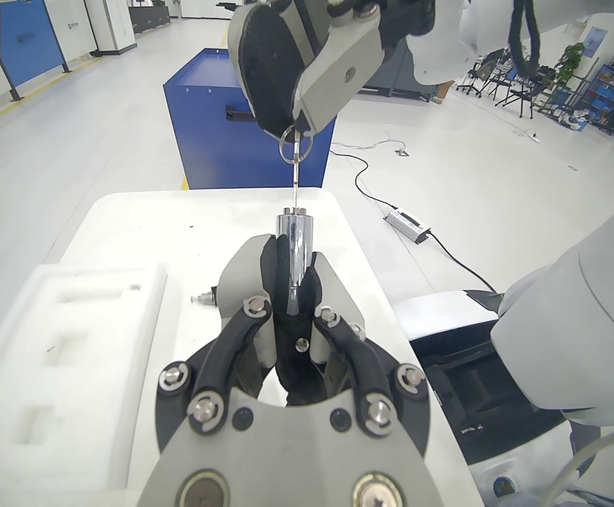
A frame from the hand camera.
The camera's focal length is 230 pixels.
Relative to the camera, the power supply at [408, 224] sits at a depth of 1.47 metres.
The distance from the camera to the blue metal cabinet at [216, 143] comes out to 0.58 metres.
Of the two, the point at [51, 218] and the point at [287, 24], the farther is the point at [51, 218].
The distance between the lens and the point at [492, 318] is 0.69 metres.
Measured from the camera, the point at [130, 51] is 4.56 metres away.
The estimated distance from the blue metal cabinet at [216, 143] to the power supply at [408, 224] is 1.30 metres.
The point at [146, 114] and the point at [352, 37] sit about 3.14 metres from each other.
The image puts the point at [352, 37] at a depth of 0.09 metres.
